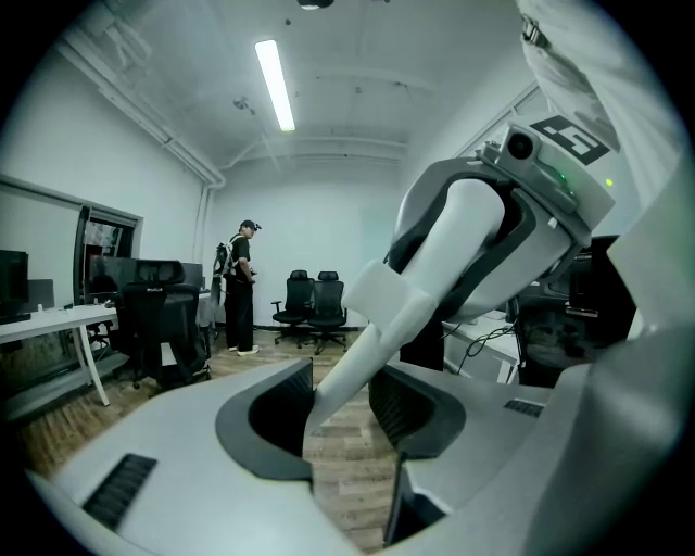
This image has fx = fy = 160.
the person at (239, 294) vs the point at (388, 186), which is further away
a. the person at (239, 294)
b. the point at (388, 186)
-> b.
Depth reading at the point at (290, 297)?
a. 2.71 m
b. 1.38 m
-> a.
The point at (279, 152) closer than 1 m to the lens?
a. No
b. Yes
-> a.
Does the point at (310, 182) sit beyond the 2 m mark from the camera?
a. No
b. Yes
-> b.
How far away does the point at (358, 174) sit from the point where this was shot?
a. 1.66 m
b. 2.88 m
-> b.
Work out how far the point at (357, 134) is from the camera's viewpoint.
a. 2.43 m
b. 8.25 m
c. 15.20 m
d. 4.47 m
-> a.
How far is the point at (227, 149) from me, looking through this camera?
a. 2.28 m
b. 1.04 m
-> a.
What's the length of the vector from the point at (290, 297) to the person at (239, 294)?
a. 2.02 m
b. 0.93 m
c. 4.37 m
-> b.
